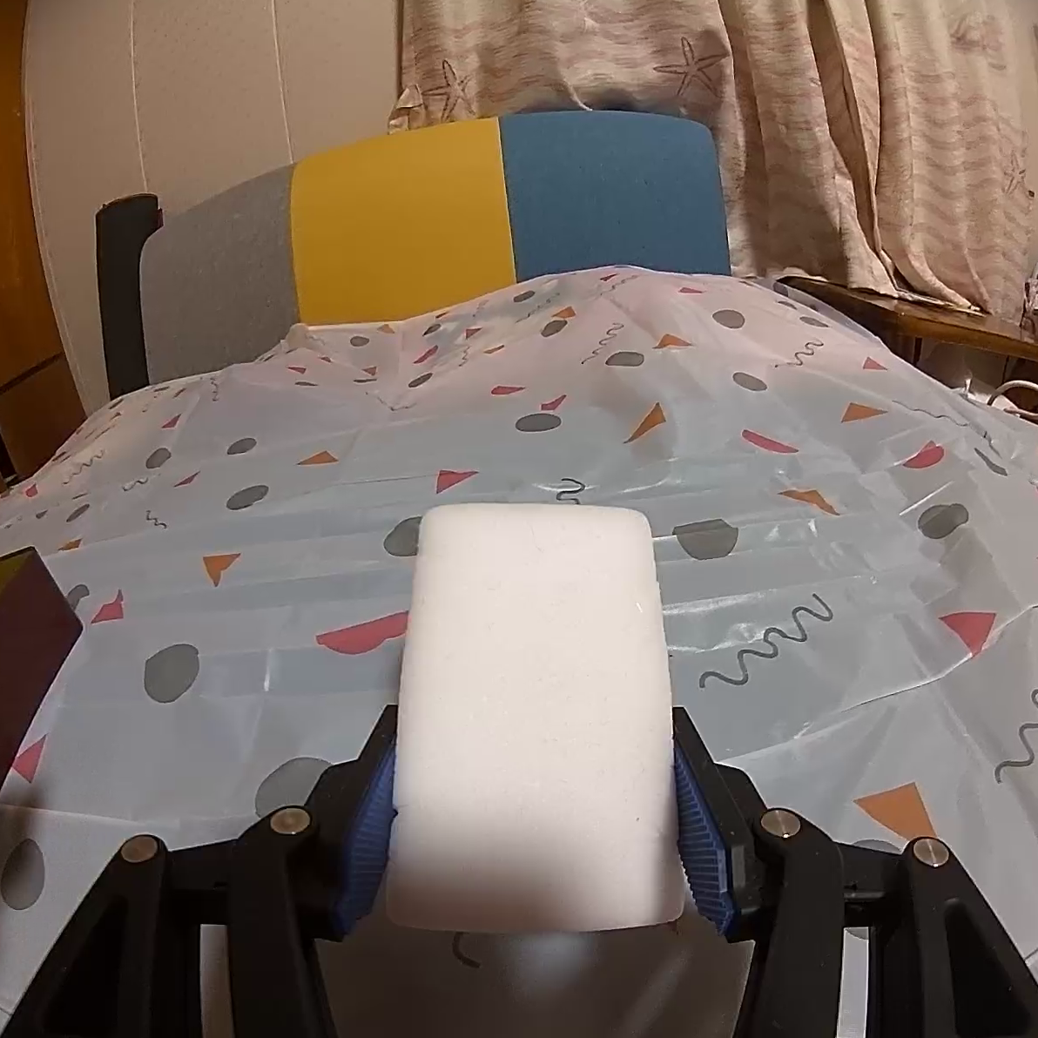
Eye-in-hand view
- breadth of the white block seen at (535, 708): 5.4 cm
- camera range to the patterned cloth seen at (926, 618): 17.9 cm
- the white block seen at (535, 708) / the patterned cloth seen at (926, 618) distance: 18.1 cm
